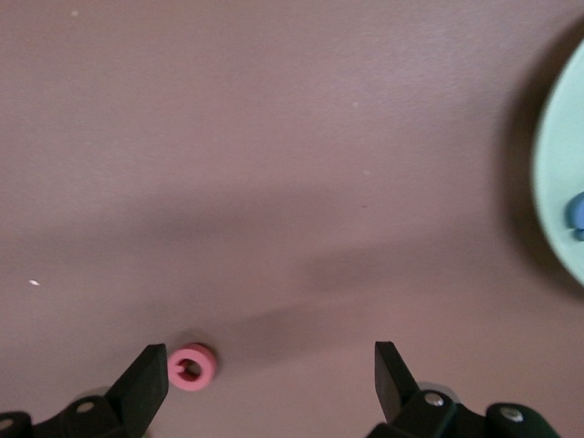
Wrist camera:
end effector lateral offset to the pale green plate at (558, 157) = 170mm to the right
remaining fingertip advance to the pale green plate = 55mm
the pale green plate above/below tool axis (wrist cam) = 92mm up
